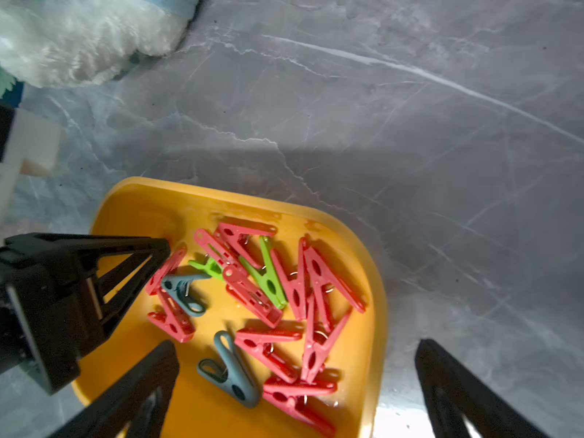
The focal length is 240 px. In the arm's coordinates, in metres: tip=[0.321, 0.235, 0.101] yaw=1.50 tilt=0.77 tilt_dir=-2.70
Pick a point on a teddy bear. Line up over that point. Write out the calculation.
Teddy bear: pixel (73, 42)
Spot straight below the gripper: (343, 314)
Offset right in the image ≈ -0.211 m
Offset up in the image ≈ 0.208 m
Image right, in the arm's axes = (cos(yaw), sin(yaw)) = (cos(1.50), sin(1.50)) = (0.071, 0.997)
Image up, in the arm's axes = (-sin(yaw), cos(yaw)) = (-0.997, 0.071)
Move = offset right * image right + offset up * image up = -0.211 * (0.071, 0.997) + 0.208 * (-0.997, 0.071) = (-0.222, -0.196) m
Goal = tip + move = (0.321, 0.235) + (-0.222, -0.196) = (0.099, 0.039) m
Distance to move = sqrt((-0.222)^2 + (-0.196)^2) = 0.296 m
Lined up before moving (within 0.02 m)? 0.296 >= 0.02, so no
